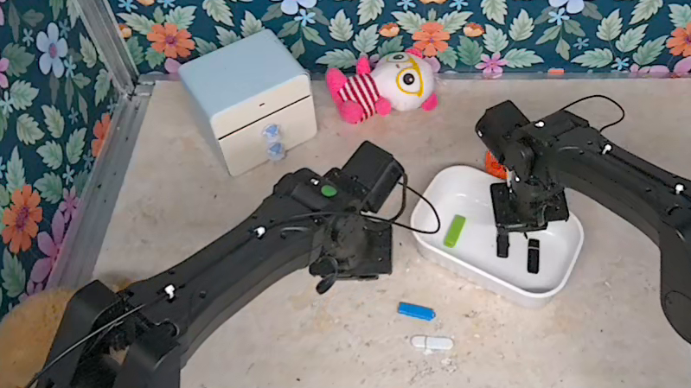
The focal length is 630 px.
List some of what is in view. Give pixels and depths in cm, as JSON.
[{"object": "white pink fish plush", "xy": [387, 84], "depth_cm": 111.9}]
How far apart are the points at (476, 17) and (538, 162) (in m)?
0.502
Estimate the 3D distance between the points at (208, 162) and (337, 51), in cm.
32.3
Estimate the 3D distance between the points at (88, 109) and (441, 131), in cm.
64.0
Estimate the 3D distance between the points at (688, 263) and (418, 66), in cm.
67.9
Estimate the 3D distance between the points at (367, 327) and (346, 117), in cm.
37.2
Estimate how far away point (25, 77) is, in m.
0.958
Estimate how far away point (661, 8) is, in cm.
115.4
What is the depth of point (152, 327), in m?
0.456
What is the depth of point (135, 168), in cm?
109.7
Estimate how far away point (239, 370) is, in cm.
88.5
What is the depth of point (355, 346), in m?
0.899
